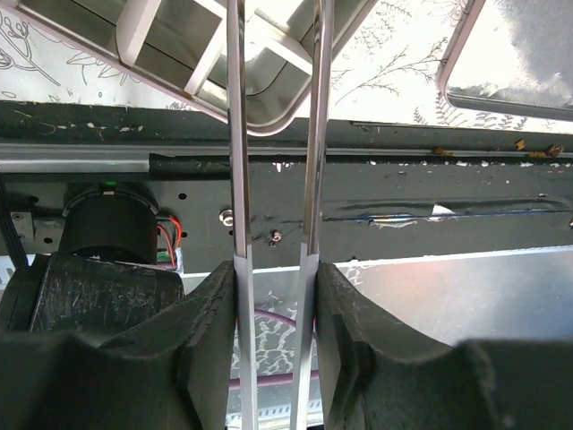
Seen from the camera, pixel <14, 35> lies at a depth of 20.5 cm.
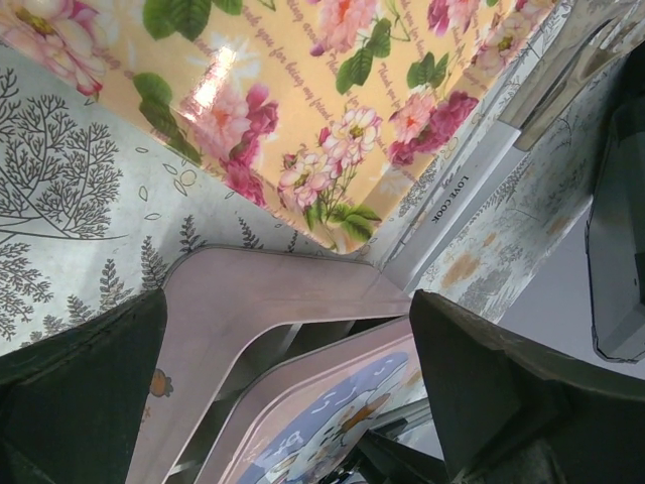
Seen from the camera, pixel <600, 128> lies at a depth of 52.9 cm.
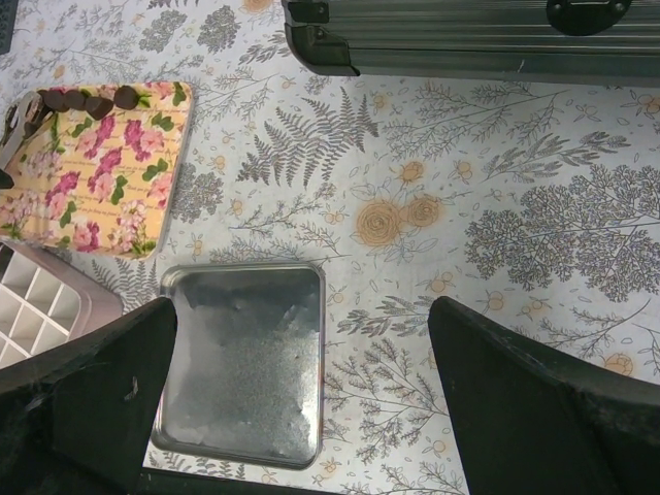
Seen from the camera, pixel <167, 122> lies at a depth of 51.9 cm.
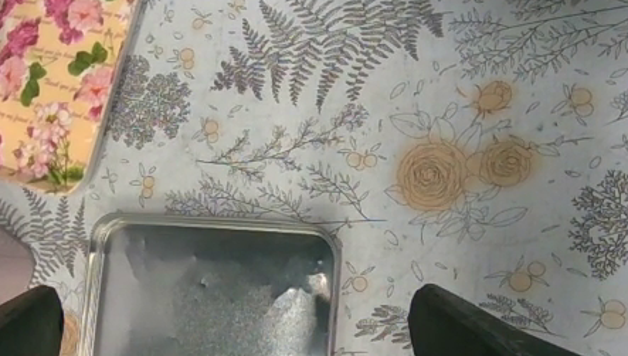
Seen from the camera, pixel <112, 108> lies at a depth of 45.6 cm.
